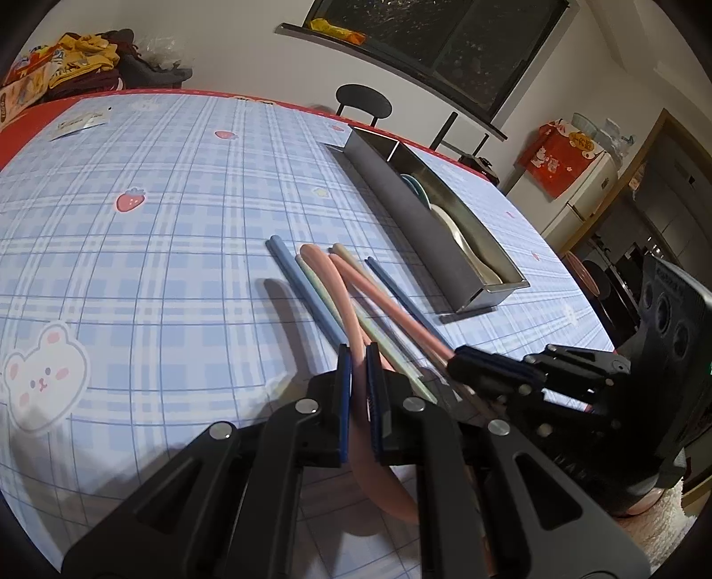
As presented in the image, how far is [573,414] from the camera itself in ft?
0.295

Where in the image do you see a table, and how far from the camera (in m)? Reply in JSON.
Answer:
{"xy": [156, 248], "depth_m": 0.136}

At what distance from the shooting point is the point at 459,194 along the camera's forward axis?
18.25 inches

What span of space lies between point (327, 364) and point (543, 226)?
6.528 ft

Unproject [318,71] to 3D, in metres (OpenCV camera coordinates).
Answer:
(-0.166, -0.942, 0.926)

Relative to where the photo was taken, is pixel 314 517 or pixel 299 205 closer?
pixel 314 517

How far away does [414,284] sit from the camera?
0.221 meters

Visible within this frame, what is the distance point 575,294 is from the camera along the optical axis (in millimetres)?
470

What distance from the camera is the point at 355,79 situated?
1011mm

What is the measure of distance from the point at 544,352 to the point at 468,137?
1755 mm

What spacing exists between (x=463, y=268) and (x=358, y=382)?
142 mm

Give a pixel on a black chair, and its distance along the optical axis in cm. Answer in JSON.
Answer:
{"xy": [362, 100], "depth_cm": 95.5}

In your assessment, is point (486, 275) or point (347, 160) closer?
point (486, 275)

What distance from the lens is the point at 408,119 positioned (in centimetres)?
127.3

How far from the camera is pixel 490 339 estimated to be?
0.721 ft

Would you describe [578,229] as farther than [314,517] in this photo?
Yes

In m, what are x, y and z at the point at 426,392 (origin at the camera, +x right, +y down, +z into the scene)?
(0.042, 0.064, 0.152)

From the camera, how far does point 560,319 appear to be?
33.7cm

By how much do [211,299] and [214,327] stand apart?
18 millimetres

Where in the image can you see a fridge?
(587, 190)
